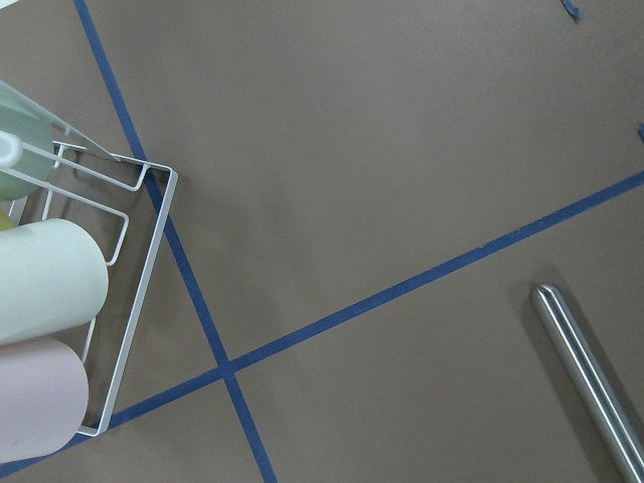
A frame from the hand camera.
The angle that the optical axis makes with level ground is 81 degrees.
